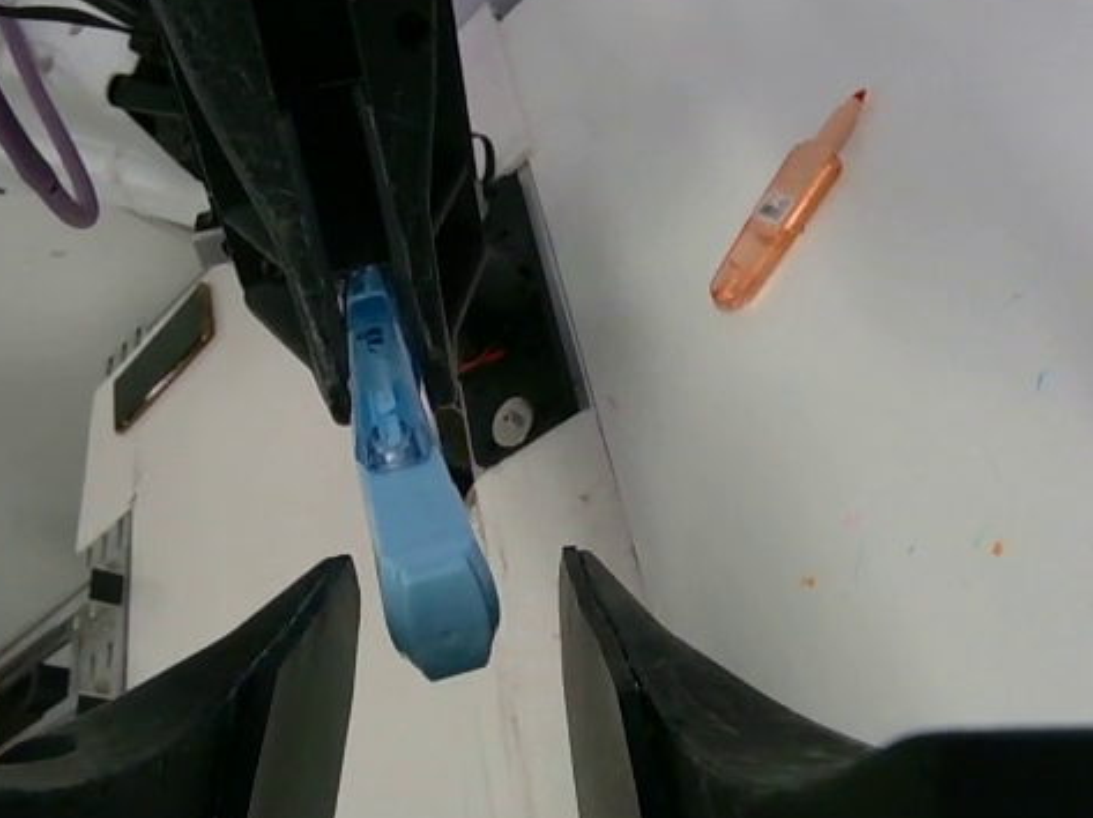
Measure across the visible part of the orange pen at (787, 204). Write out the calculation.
Real size ≈ 11.9 cm
Edge pixels: (719, 304), (865, 90)
Size in the image = √((865 - 719)² + (304 - 90)²) = 259 px
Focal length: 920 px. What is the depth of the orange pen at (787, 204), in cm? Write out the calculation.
Depth = focal length × real size / size in the image = 920 × 11.9 / 259 = 42.3 cm
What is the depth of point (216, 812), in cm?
7.2
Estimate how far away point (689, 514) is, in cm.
41.7
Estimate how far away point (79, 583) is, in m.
0.827
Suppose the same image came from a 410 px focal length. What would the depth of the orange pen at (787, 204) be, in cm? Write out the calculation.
Depth = focal length × real size / size in the image = 410 × 11.9 / 259 = 18.8 cm
